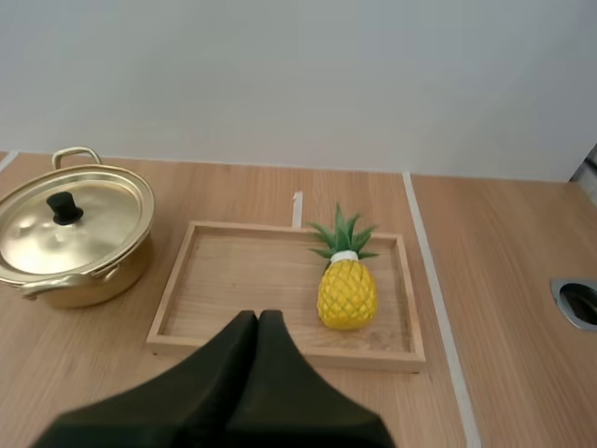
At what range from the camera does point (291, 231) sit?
0.44 m

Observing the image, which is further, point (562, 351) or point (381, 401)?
point (562, 351)

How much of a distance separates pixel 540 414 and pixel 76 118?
65.7 cm

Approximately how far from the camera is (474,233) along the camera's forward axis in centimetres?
47.7

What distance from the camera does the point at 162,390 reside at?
0.06 m

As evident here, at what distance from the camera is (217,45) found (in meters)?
0.43

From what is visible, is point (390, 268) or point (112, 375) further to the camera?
point (390, 268)

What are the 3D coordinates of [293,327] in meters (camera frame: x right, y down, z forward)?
(-0.008, 0.101, 0.368)

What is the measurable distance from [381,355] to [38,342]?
335 mm

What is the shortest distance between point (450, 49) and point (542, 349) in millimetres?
349

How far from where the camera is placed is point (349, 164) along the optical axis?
21.86 inches

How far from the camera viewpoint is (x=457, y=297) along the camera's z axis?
0.41m

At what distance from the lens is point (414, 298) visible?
405mm

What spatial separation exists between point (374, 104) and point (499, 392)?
1.184 ft

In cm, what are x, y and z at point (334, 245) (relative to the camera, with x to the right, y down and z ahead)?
(3.6, 2.0, 38.6)

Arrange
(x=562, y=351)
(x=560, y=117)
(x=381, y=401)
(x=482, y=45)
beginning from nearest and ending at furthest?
(x=381, y=401) → (x=562, y=351) → (x=482, y=45) → (x=560, y=117)

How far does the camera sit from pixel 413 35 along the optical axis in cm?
41.4

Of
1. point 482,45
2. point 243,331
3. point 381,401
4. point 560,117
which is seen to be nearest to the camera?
point 243,331

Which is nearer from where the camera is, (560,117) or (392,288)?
(392,288)

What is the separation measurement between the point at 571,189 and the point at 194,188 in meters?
0.57

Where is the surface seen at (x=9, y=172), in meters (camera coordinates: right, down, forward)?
(-0.430, -0.082, 0.529)

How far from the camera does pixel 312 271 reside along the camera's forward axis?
1.364ft

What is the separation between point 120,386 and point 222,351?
30.9cm
